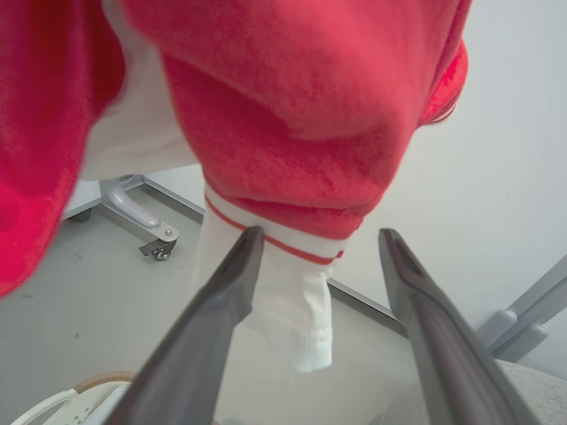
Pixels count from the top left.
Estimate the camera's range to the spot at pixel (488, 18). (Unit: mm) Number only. 373
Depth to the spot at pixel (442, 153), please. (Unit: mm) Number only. 483
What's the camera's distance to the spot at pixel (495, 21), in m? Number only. 0.371
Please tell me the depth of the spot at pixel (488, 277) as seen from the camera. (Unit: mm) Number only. 540
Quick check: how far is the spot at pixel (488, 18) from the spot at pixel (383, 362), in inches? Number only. 27.3
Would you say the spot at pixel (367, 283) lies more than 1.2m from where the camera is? Nope
